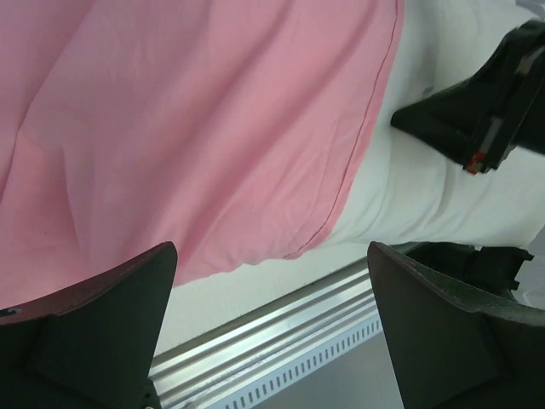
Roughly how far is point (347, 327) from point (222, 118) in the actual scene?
About 16.0 inches
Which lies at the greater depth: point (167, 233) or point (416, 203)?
Point (416, 203)
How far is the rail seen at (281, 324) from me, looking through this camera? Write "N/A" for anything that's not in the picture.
About 18.3 inches
